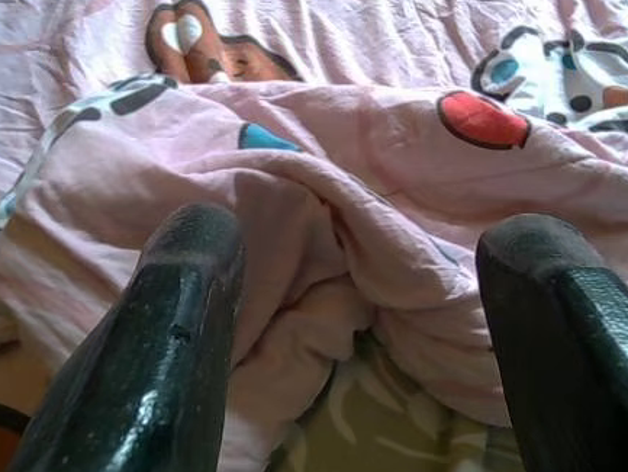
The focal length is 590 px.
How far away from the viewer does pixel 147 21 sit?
532 mm

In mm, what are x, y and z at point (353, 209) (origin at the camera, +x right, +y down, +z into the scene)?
(21, -15, 319)

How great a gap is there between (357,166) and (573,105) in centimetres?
22.5

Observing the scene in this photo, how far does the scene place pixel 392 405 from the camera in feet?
1.204

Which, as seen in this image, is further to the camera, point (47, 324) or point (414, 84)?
point (414, 84)

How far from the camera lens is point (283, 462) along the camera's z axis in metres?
0.355

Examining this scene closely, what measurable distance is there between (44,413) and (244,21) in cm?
53.8

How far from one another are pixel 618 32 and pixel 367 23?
0.244 m

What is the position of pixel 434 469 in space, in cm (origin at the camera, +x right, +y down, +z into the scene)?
(6.9, 13.4, 34.7)

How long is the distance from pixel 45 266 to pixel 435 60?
16.02 inches

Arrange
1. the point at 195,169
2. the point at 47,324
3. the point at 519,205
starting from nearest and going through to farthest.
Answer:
1. the point at 47,324
2. the point at 195,169
3. the point at 519,205

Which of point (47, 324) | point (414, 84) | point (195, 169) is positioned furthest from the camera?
point (414, 84)

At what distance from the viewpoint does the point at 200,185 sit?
0.985ft

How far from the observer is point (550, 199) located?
410 millimetres

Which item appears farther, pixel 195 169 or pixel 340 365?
pixel 340 365

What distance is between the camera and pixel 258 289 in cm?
33.8

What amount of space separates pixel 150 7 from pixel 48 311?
14.52 inches

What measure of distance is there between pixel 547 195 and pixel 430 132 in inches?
3.68

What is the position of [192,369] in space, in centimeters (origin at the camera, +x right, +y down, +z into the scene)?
(-1.3, 1.4, 6.4)

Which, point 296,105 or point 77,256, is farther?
point 296,105

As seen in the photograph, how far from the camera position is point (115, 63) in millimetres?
498

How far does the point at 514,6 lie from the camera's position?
22.94 inches

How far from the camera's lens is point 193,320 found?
0.222 ft
